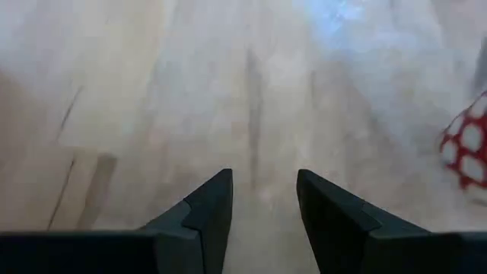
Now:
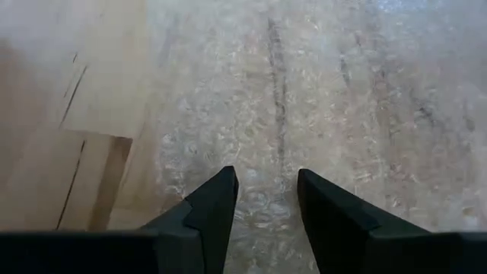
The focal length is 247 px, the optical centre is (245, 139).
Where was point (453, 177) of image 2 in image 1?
hidden
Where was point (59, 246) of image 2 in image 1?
on the gripper
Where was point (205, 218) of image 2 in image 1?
on the gripper
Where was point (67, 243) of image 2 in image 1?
on the gripper
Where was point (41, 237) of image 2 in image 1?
on the gripper
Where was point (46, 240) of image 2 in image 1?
on the gripper
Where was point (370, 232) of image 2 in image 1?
on the gripper
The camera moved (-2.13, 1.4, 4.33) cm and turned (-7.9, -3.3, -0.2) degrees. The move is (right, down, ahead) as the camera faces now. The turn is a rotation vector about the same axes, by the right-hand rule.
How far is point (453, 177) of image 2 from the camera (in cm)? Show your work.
In image 1: hidden, so can't triangulate
Depth by eye ~ 12.8 cm
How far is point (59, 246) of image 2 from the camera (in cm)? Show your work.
In image 1: it moves with the camera, so can't triangulate
Depth by eye ~ 3.4 cm
